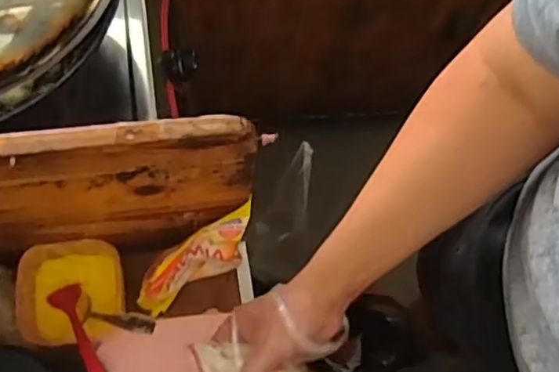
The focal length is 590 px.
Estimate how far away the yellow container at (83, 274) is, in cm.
59.1
